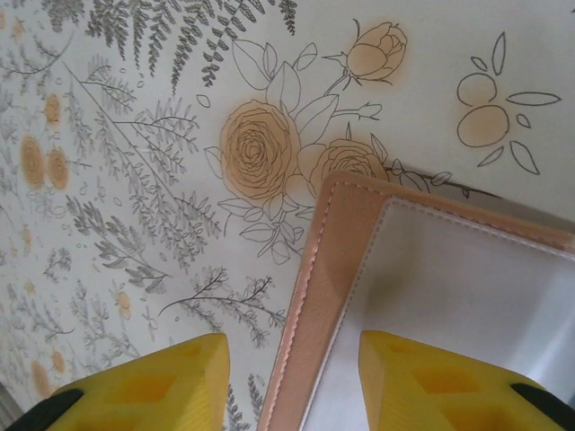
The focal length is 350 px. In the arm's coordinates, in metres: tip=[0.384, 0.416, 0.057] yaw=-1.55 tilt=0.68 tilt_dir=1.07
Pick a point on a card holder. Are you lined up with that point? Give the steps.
Card holder: pixel (354, 202)
Where the gripper would land if lowered straight down: (329, 323)
Offset right in the picture ≈ 0.007 m
Offset up in the picture ≈ 0.038 m
Picture right, in the arm's axes = (cos(yaw), sin(yaw)) = (cos(-1.55), sin(-1.55)) = (0.021, -1.000)
Picture up, in the arm's axes = (-sin(yaw), cos(yaw)) = (1.000, 0.021)
Move = offset right × picture right + offset up × picture up = 0.007 × (0.021, -1.000) + 0.038 × (1.000, 0.021) = (0.038, -0.006) m
Goal = tip + move = (0.384, 0.416) + (0.038, -0.006) = (0.422, 0.410) m
Distance to move = √(0.038² + (-0.006)²) = 0.038 m
Lined up (within 0.02 m)? 0.038 ≥ 0.02, so no
